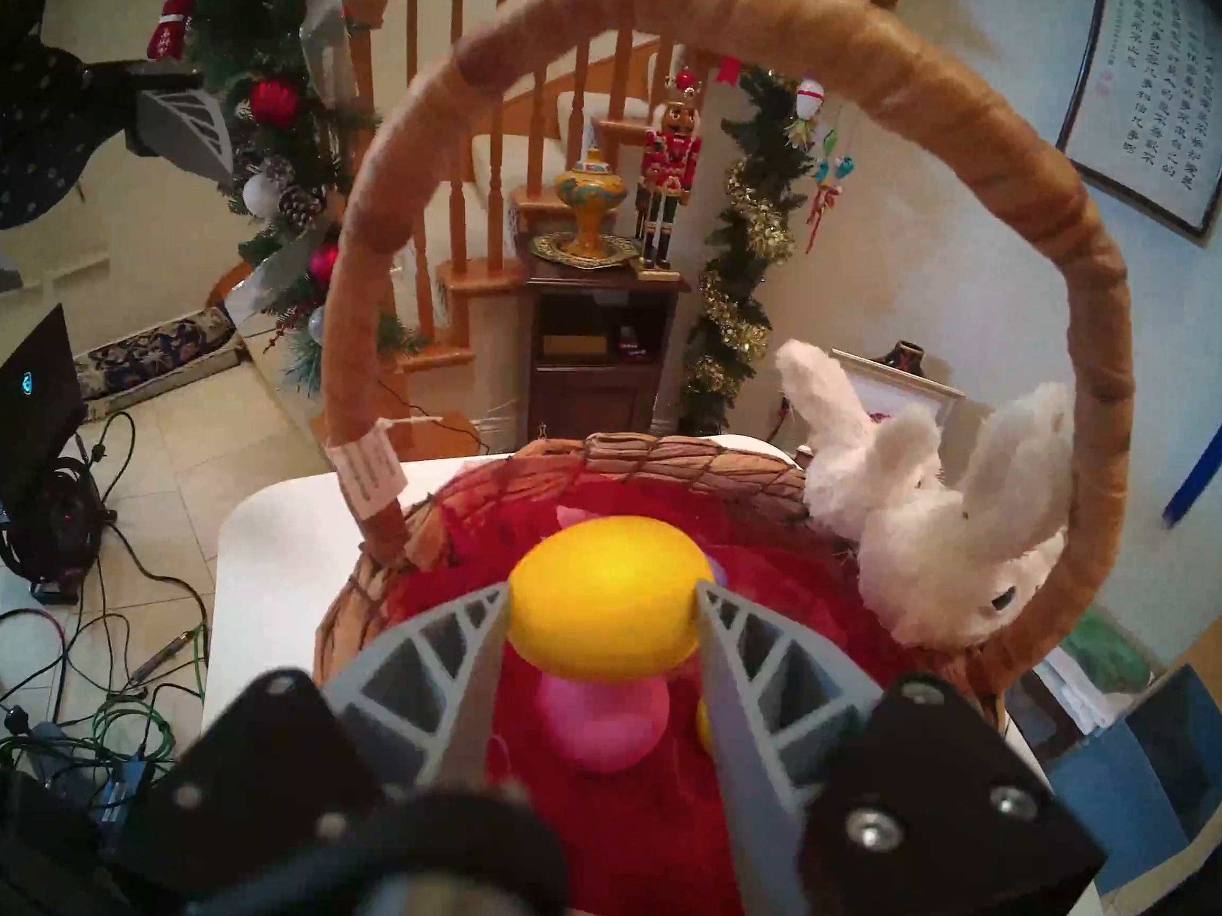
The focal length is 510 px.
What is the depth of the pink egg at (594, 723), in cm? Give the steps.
True size: about 3.5 cm
Edge pixels: (542, 722), (666, 726)
Size in pixels = sqrt((666 - 542)^2 + (726 - 722)^2) = 124 px
Distance = focal length * true size / size in pixels = 510 * 3.5 / 124 = 14.4 cm
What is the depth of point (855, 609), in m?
0.20
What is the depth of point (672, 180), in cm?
93.0
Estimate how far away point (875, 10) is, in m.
0.06
